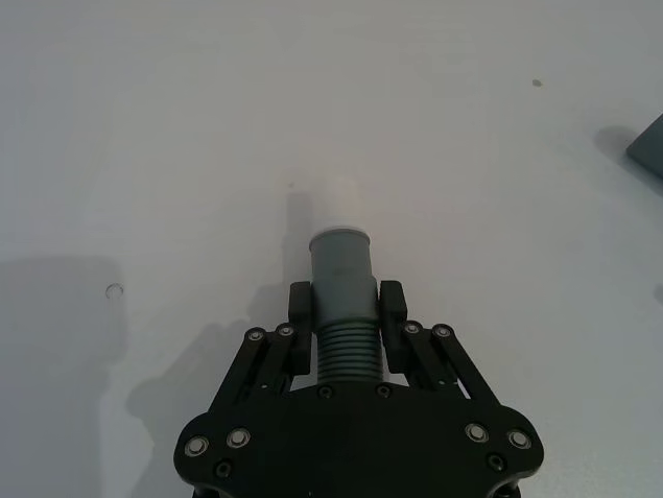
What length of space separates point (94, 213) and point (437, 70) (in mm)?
209

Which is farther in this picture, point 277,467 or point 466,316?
point 466,316

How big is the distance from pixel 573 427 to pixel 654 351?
0.199 feet

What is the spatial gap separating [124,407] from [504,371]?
0.513 ft

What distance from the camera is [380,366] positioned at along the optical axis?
14.9cm

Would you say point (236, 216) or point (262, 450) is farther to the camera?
point (236, 216)

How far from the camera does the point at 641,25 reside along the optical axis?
0.31 meters

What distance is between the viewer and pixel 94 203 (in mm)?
189

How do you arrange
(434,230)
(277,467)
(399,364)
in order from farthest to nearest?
(434,230) > (399,364) > (277,467)

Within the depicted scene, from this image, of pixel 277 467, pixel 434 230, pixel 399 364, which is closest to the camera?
pixel 277 467

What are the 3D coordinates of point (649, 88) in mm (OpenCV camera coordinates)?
(218, -110, 279)

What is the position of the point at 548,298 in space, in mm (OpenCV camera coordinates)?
(105, 24, 197)

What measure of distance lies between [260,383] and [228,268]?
0.07 m

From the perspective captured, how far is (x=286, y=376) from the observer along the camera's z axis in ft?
0.45

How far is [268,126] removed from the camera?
21.9 centimetres

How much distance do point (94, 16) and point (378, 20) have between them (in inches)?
6.71

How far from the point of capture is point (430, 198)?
21.1 cm

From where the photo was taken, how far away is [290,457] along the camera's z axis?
97 millimetres

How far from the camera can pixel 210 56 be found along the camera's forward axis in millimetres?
234

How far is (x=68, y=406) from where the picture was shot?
0.498 ft

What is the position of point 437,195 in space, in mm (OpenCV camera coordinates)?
(55, -27, 212)

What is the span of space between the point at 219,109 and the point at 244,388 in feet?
0.50

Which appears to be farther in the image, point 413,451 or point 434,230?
point 434,230
